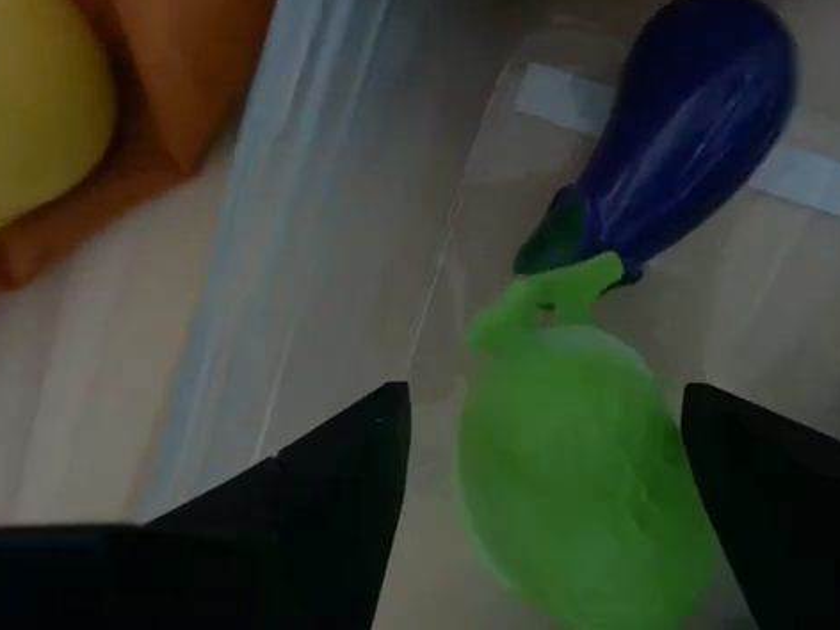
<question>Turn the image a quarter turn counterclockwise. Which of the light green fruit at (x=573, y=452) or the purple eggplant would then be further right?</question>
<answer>The light green fruit</answer>
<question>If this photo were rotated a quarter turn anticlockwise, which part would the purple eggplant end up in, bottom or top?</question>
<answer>Top</answer>
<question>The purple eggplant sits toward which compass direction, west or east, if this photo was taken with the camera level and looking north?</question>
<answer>East</answer>
